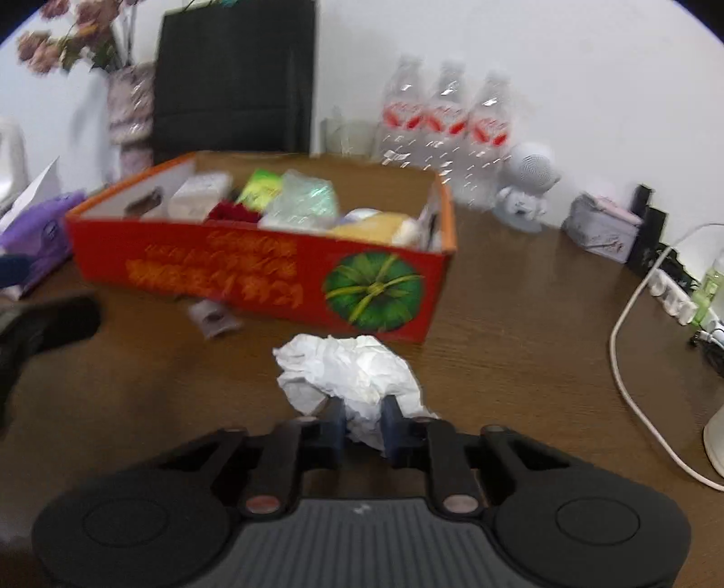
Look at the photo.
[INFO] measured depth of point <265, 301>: 21.9 centimetres
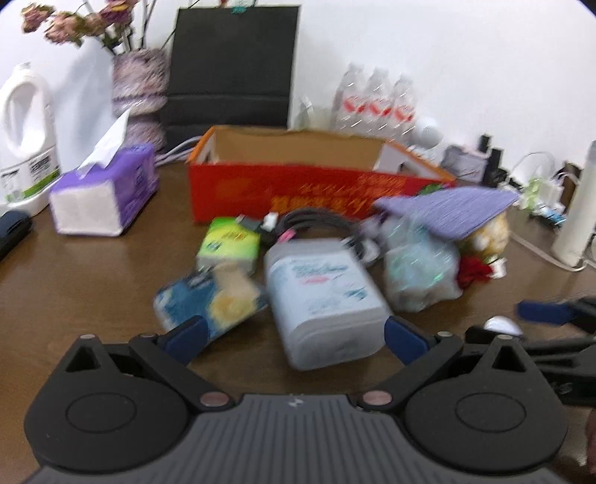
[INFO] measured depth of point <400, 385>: 6.4 centimetres
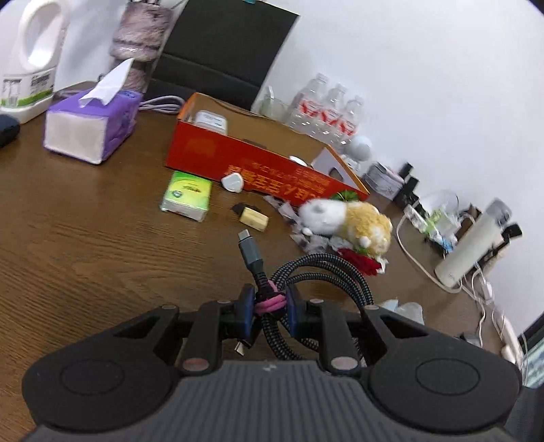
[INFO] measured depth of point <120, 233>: 21.0 centimetres
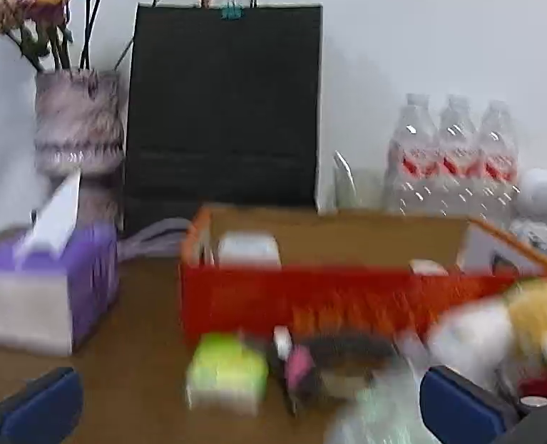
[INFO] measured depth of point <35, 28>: 63.9 centimetres
